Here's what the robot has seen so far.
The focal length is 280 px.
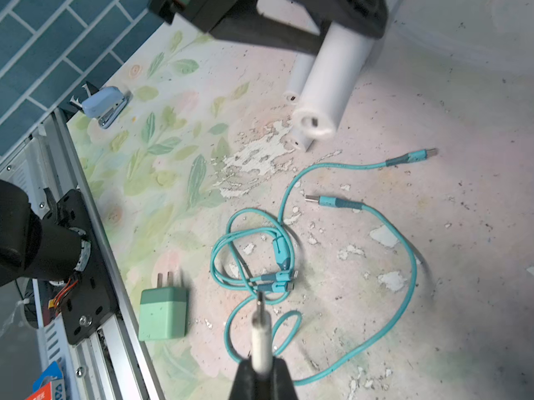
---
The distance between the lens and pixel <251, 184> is 12.2 inches.
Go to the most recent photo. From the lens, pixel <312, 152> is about 11.7 inches away.
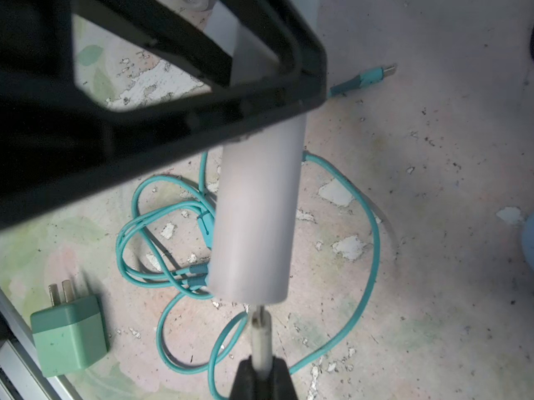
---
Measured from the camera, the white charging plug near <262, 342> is 3.3 inches away.
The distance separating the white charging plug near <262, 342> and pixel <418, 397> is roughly 6.0 inches.
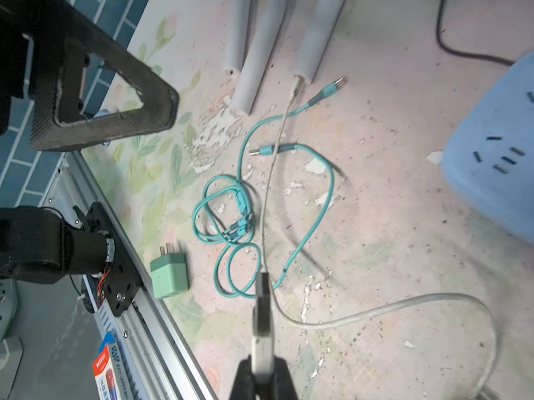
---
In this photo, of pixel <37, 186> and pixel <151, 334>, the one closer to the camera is pixel <151, 334>.
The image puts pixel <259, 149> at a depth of 12.0 inches.
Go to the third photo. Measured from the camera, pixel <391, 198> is 9.5 inches away.
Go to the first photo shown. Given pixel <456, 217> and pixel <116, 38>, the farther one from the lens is pixel <116, 38>.
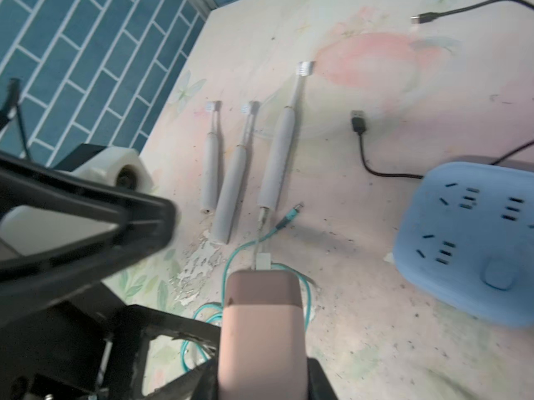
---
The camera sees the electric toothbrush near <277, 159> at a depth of 14.2 inches.
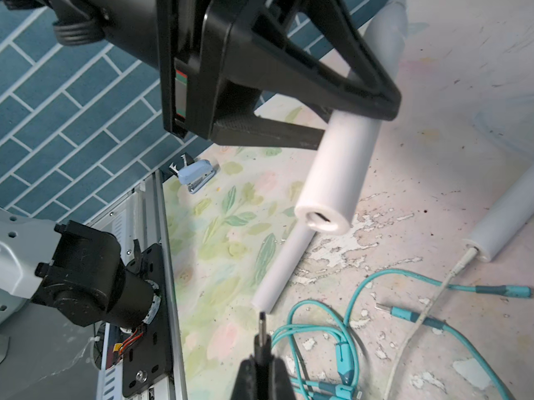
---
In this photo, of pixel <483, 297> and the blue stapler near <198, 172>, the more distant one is the blue stapler near <198, 172>.
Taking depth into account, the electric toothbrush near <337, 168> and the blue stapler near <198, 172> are 15.6 inches apart.
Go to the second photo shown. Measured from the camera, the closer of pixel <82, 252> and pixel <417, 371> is pixel <417, 371>.
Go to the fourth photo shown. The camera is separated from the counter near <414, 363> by 8.4 inches.
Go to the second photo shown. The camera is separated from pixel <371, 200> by 7.4 inches.
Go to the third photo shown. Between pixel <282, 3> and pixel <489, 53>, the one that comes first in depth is pixel <489, 53>.
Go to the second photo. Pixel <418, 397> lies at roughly 6.9 inches from the camera.
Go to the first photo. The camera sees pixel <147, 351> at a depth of 11.3 inches.
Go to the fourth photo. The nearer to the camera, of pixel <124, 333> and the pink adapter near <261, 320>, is the pink adapter near <261, 320>.
